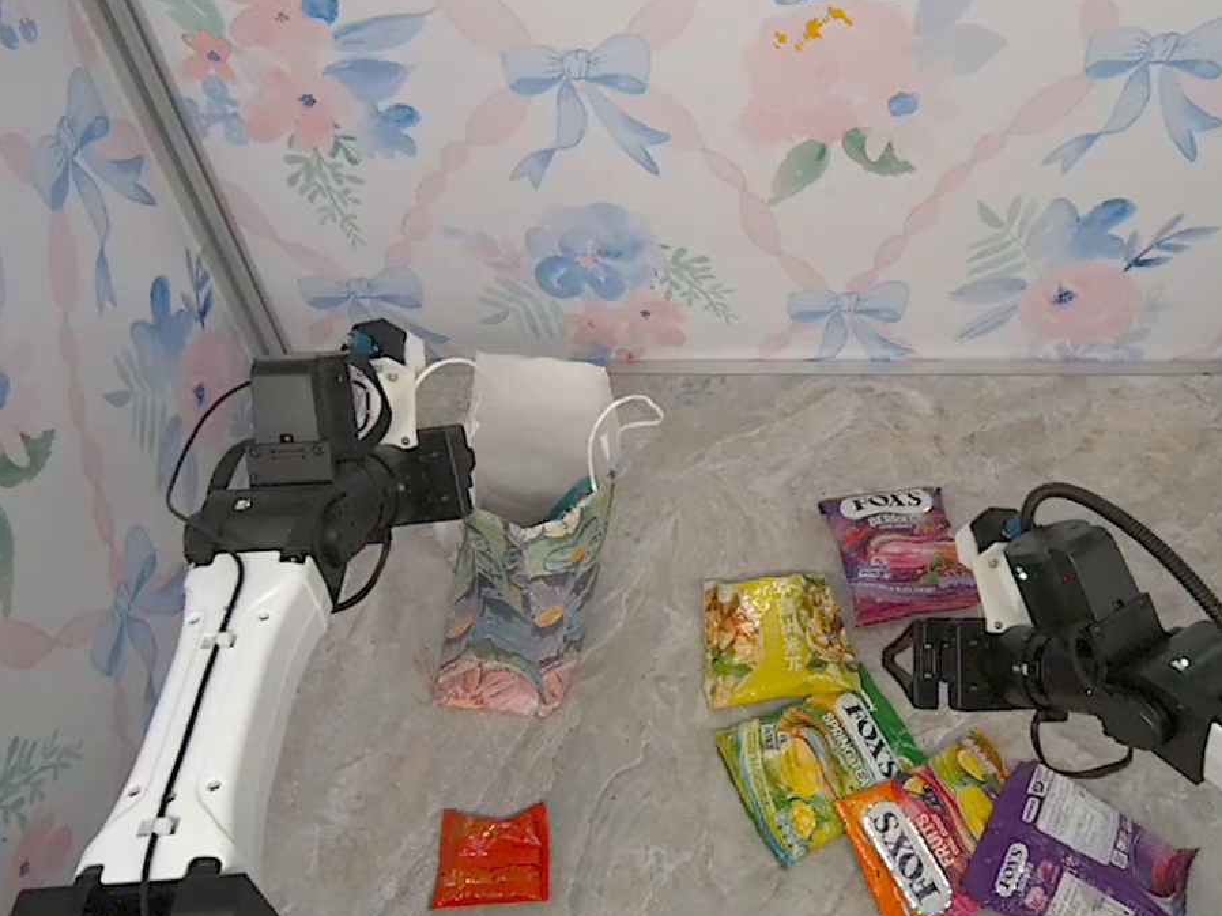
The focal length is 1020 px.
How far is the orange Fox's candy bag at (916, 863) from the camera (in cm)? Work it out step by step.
Actual size ≈ 9.3 cm
Edge pixels: (864, 884), (969, 842)
Size in the image = √((969 - 864)² + (884 - 842)²) = 113 px
Distance from the camera = focal length · actual size / size in the image = 1020 · 9.3 / 113 = 83.9 cm
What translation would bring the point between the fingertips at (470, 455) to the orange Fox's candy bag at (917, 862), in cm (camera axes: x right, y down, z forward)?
36.6, 33.6, 1.6
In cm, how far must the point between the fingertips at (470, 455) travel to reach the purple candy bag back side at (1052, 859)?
57.7
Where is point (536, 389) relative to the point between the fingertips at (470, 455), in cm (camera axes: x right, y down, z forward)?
4.2, -5.9, 7.2
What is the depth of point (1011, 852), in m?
0.833
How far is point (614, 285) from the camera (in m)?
1.180
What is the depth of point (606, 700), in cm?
95.9
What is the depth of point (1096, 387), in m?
1.219
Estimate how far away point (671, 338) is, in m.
1.237
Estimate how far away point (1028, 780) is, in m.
0.870
